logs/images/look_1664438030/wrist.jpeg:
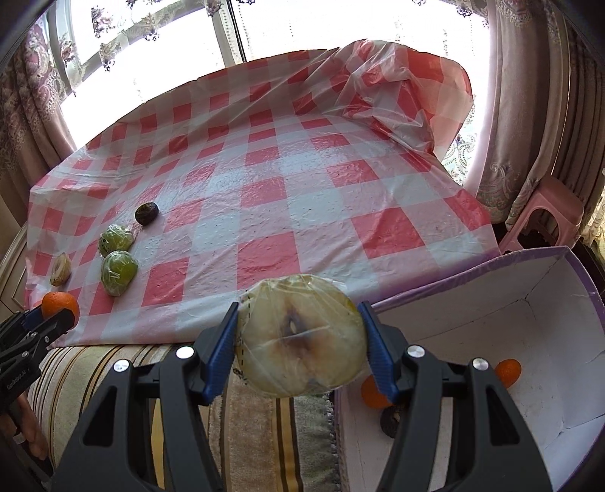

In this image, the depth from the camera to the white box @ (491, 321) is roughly twenty-two centimetres.
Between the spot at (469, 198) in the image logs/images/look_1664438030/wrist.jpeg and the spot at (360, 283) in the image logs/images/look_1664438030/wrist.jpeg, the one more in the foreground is the spot at (360, 283) in the image logs/images/look_1664438030/wrist.jpeg.
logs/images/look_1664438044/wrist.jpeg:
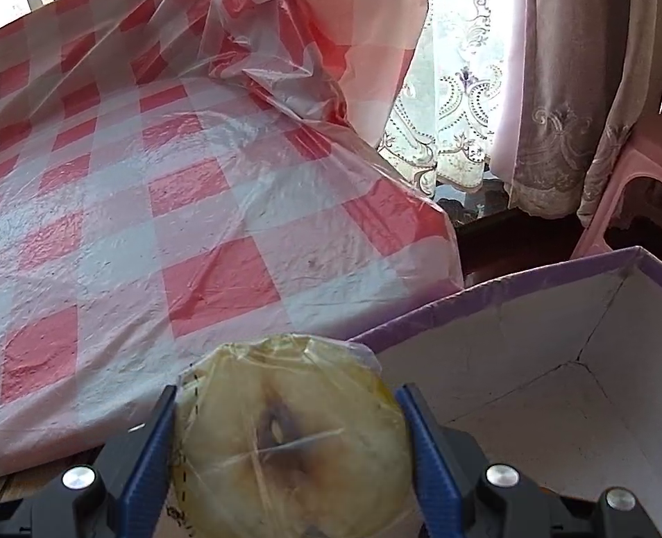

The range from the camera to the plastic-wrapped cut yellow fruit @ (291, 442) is ten centimetres.
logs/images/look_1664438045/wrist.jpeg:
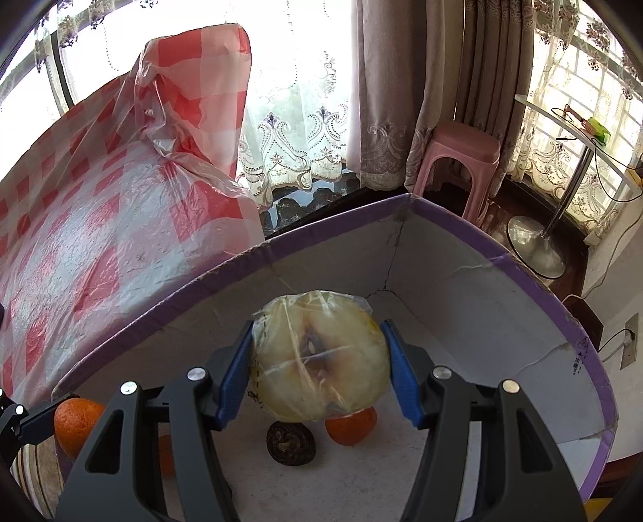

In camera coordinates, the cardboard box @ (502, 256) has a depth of twelve centimetres.
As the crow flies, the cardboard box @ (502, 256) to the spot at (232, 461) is twenty-six centimetres.
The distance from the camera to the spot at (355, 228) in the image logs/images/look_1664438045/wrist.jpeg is sixteen centimetres.
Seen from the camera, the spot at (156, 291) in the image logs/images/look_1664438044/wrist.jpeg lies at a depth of twenty-two centimetres.
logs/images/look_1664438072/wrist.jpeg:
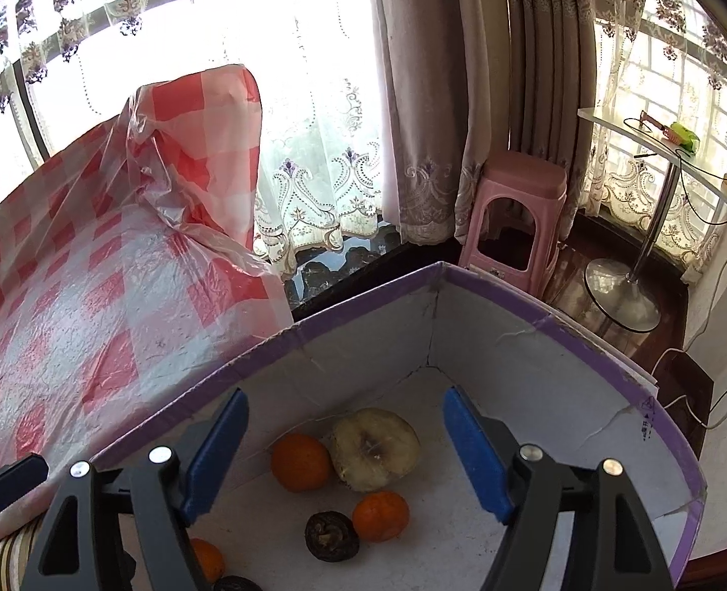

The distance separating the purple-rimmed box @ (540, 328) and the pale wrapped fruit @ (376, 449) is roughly fourteen centimetres.
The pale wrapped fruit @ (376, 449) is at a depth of twenty centimetres.
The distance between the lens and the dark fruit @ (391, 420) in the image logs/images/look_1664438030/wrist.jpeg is seventeen centimetres.
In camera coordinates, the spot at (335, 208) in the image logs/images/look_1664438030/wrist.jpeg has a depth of twenty-four centimetres.
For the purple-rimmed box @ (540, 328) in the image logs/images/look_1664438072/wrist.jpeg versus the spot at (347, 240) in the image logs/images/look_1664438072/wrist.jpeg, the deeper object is the spot at (347, 240) in the image logs/images/look_1664438072/wrist.jpeg.
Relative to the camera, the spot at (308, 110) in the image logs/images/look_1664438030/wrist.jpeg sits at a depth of forty-eight centimetres.
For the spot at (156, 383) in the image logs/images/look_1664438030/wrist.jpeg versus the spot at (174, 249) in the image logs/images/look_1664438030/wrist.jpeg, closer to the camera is the spot at (156, 383) in the image logs/images/look_1664438030/wrist.jpeg.
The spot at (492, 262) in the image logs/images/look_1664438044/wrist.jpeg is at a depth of one hundred eighteen centimetres.
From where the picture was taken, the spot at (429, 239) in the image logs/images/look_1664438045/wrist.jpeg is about sixteen centimetres away.
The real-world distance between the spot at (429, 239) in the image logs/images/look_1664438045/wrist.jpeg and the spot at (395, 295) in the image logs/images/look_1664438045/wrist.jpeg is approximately nine centimetres.
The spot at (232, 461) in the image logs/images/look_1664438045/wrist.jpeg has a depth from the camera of fifteen centimetres.
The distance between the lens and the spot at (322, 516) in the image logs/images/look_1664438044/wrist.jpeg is nine centimetres.
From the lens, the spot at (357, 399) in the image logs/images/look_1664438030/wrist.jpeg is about twenty centimetres away.
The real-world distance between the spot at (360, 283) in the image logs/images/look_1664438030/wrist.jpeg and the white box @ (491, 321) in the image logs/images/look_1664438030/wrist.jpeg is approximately twenty-two centimetres.
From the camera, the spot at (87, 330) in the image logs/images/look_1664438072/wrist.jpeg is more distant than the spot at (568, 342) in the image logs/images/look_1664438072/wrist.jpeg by four centimetres.
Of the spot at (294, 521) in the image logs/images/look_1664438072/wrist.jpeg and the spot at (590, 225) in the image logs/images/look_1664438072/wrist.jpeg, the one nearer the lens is the spot at (294, 521) in the image logs/images/look_1664438072/wrist.jpeg.
